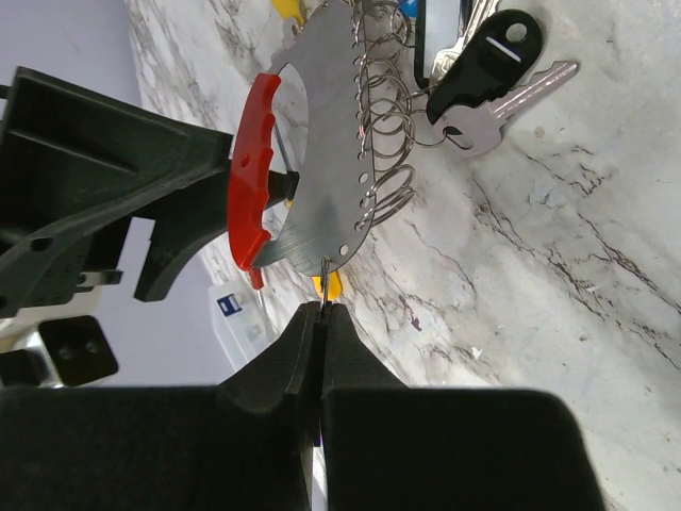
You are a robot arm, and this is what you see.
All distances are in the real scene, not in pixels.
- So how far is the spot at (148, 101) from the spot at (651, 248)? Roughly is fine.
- 29 inches.
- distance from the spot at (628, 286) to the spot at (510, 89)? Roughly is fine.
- 3 inches.
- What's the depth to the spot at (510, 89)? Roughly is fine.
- 6 inches.
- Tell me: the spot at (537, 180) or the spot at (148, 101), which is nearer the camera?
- The spot at (537, 180).
